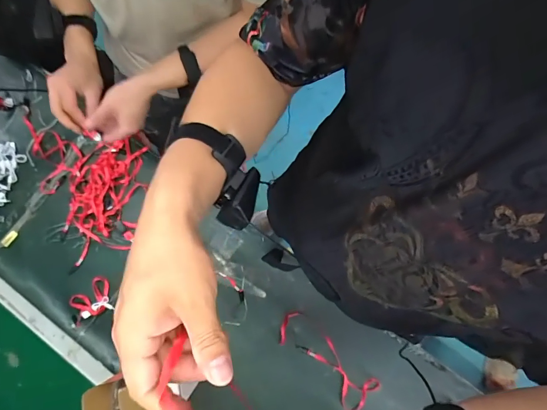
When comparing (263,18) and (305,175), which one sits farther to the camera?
(305,175)

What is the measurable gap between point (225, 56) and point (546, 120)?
27.7 cm

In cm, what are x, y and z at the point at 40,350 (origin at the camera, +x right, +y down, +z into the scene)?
(-48.1, 30.1, 71.3)

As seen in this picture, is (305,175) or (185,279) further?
(305,175)

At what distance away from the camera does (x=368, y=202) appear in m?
0.345

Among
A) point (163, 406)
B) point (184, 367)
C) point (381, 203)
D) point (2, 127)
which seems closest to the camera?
point (163, 406)

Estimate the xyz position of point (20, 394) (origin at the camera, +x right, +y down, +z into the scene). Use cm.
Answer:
(-50.4, 37.8, 68.7)

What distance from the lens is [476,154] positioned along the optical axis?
0.235 meters

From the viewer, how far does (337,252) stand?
40.4 cm

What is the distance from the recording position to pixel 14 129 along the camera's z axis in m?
0.817

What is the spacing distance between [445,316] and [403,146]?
179mm

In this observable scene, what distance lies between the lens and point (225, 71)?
35.7 centimetres

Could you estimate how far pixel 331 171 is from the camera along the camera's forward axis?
399 mm

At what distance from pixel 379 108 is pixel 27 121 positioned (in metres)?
0.844

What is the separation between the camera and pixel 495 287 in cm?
28.4

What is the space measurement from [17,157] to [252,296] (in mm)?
609

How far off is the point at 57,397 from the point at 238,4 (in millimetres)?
803

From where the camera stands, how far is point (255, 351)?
0.713 metres

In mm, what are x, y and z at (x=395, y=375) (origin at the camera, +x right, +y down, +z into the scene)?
(237, 334, 716)

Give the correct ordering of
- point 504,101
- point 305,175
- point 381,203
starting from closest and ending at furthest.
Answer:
point 504,101 < point 381,203 < point 305,175

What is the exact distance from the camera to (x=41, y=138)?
31.41 inches

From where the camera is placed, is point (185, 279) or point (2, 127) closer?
point (185, 279)

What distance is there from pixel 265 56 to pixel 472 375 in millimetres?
706
